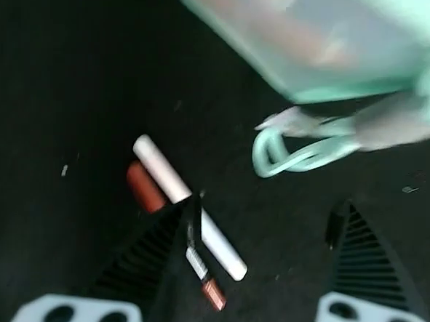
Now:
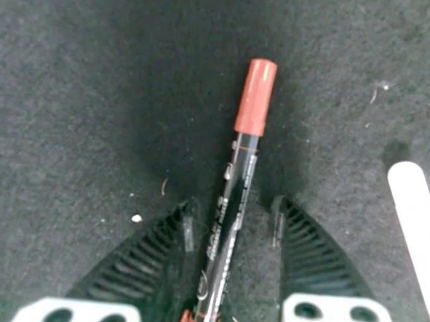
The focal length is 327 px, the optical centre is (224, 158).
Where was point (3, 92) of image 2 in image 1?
out of view
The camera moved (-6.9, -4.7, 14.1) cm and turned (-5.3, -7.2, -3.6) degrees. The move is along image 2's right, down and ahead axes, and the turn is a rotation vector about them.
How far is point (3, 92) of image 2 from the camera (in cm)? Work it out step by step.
Same point in image 1: out of view, so can't triangulate
Depth by eye ≈ 12.9 cm
